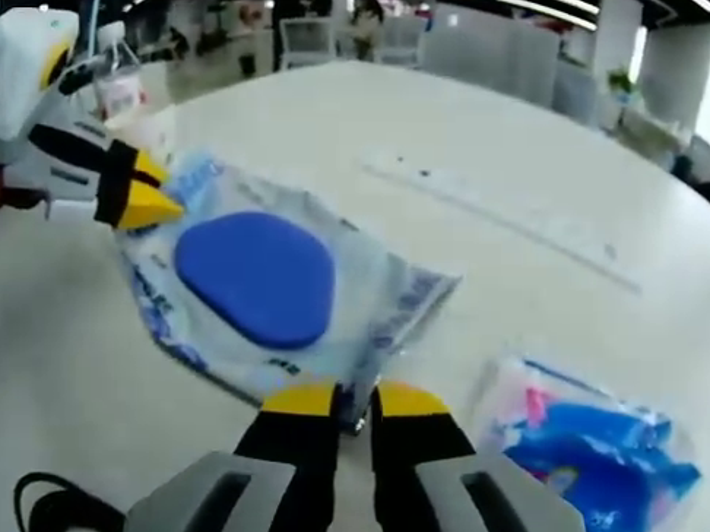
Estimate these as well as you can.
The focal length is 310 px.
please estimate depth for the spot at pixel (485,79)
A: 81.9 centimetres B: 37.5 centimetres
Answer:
A
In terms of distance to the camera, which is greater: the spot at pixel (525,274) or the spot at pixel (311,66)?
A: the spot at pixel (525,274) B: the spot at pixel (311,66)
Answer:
B
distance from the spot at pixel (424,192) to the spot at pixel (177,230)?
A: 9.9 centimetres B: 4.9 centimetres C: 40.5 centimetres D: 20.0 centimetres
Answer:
D
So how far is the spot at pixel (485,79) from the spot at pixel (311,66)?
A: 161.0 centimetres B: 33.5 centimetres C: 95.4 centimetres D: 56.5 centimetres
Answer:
D
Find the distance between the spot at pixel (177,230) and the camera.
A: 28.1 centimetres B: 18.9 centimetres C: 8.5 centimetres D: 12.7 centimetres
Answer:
B
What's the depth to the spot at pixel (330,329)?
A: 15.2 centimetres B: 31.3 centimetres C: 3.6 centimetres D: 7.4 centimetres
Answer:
A
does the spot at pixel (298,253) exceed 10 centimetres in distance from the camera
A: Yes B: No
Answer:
A
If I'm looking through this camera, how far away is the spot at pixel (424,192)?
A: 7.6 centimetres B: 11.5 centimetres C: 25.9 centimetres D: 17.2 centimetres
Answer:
C
